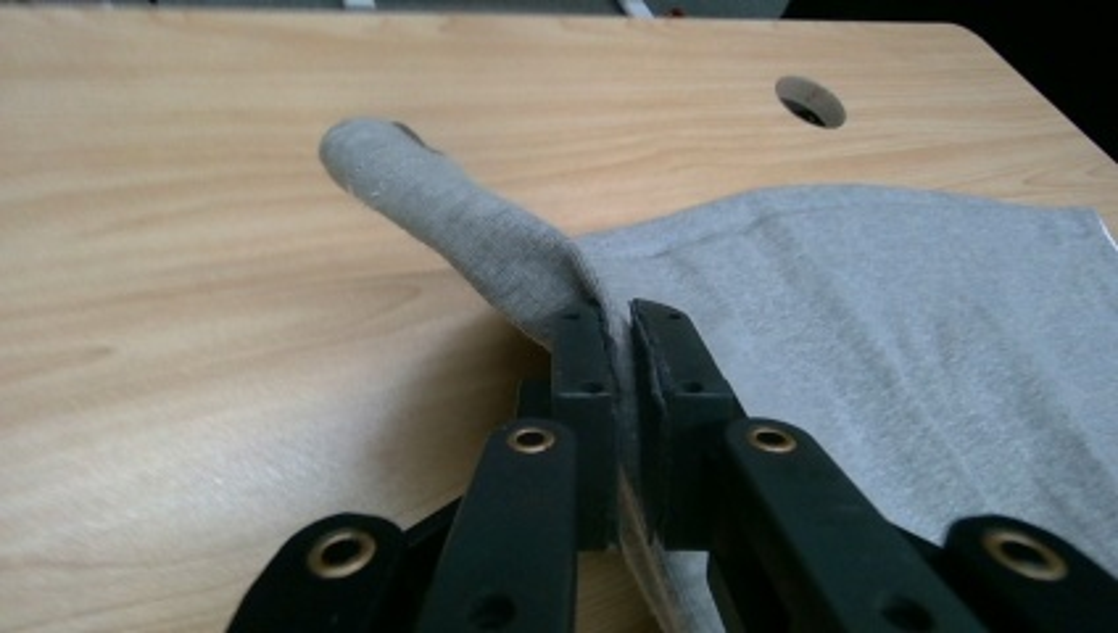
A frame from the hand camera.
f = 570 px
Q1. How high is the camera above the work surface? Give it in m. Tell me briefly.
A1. It's 0.189 m up.

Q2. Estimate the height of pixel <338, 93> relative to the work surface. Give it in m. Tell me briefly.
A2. Its height is 0.000 m.

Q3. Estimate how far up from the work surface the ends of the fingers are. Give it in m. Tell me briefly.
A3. The drop is 0.094 m.

